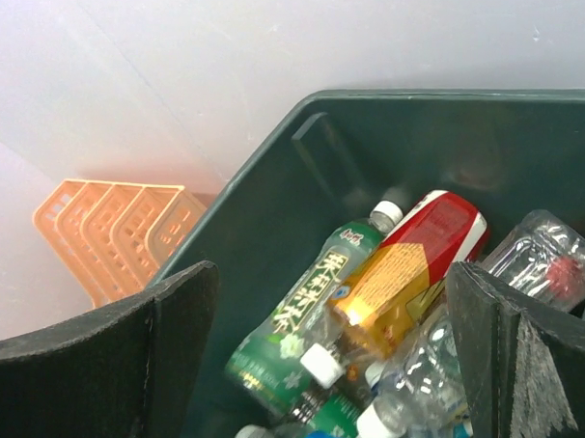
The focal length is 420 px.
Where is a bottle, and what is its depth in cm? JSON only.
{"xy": [264, 367], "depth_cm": 30.9}
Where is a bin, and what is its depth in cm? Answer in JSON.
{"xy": [532, 150], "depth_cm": 28.1}
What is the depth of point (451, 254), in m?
0.33
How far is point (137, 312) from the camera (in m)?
0.09
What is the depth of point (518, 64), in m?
0.29
